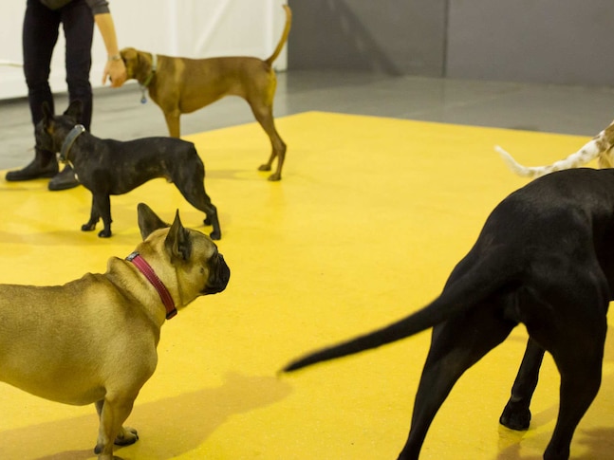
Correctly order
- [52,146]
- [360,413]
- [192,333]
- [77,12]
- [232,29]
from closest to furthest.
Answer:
1. [360,413]
2. [192,333]
3. [52,146]
4. [77,12]
5. [232,29]

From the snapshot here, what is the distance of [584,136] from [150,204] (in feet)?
14.5

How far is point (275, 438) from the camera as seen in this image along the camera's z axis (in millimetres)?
2442

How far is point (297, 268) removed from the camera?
3.91m

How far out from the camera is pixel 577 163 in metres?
3.58

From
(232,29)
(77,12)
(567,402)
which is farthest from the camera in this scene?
(232,29)

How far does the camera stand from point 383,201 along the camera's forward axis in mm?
5156

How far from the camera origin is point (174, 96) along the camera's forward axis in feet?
18.4

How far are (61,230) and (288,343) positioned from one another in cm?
196

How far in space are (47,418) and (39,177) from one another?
3.45m

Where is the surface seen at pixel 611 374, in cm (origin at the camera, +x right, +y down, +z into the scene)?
(109, 51, 293)

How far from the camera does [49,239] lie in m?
4.29

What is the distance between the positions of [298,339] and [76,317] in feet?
3.85

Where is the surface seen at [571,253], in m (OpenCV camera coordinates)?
(0.61, 0.05, 1.89)

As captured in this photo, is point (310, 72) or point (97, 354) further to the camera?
point (310, 72)

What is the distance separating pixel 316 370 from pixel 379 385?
0.24m

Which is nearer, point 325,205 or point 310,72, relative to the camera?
point 325,205

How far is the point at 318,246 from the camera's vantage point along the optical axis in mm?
4265

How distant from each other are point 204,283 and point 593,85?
33.7ft

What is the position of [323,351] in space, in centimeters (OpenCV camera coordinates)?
(3, 25, 165)

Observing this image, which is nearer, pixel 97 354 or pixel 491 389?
pixel 97 354

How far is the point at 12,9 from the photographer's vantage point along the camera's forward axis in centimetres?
921

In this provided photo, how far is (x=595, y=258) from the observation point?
76.1 inches
